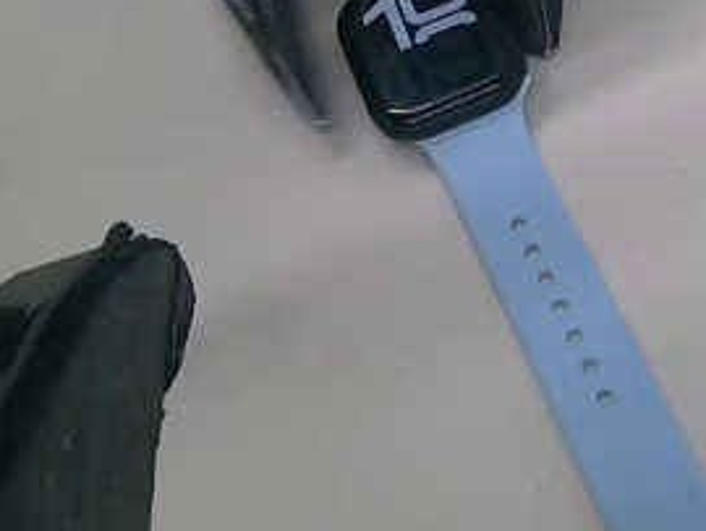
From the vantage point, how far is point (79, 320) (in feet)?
0.24

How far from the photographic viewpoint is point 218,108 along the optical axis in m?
0.23

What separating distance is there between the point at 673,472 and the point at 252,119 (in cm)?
11.6

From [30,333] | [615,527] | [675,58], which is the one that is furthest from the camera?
[675,58]

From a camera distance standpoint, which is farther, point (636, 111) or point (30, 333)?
point (636, 111)

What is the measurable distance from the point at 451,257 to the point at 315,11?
0.232 ft

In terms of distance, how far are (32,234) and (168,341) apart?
0.14 metres

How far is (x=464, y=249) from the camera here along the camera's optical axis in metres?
0.21

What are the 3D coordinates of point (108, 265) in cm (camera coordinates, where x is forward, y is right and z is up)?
(8.1, -1.9, 0.0)

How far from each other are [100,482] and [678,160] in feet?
0.53

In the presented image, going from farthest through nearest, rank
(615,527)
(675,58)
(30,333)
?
(675,58) → (615,527) → (30,333)

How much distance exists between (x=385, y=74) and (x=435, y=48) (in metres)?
0.01

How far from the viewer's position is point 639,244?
20.3 cm

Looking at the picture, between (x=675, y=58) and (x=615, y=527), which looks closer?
(x=615, y=527)

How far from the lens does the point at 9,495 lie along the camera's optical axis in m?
0.07

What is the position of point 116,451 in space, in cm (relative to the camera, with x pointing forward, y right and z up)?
(8.3, -1.8, -1.4)

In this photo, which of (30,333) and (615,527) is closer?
(30,333)

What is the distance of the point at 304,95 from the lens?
20.9cm

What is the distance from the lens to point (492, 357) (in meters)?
0.20

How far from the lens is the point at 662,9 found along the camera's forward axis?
0.733ft

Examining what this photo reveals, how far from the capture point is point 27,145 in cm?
23.9

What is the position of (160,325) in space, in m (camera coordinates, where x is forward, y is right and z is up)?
(0.096, -0.017, -0.005)

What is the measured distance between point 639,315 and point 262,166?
8.6cm
